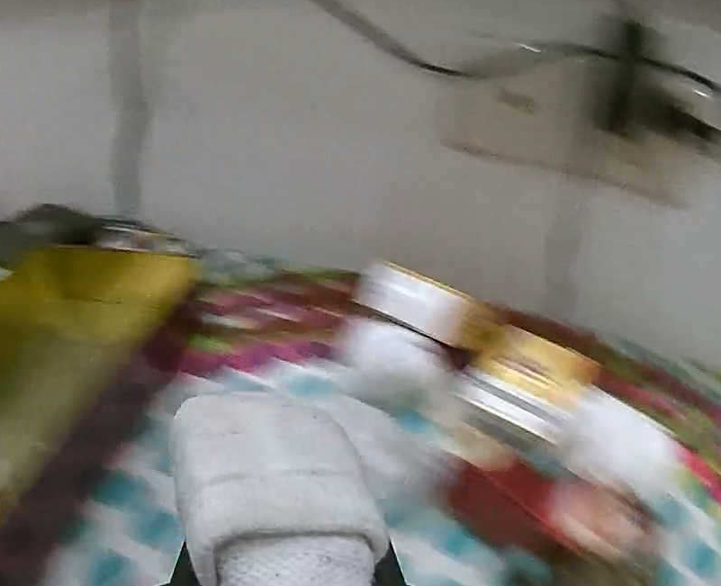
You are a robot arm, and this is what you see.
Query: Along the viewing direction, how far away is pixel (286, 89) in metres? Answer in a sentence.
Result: The scene depth at pixel (286, 89) is 0.452 metres.
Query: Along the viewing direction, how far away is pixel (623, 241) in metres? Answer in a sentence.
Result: The scene depth at pixel (623, 241) is 0.422 metres.
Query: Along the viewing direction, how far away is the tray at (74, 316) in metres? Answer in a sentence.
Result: The scene depth at the tray at (74, 316) is 0.438 metres.
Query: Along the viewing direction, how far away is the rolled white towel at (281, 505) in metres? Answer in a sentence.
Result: The scene depth at the rolled white towel at (281, 505) is 0.101 metres.
